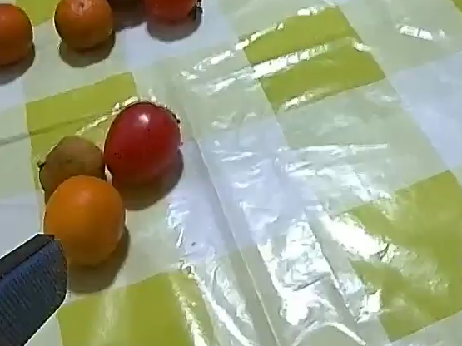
The small red tomato at (143, 139), when compared with the green-and-white checked plastic cloth at (411, 71) in the photo, sits on the left.
The small red tomato at (143, 139) is the target; the vertical direction the green-and-white checked plastic cloth at (411, 71) needs to travel in the image is down.
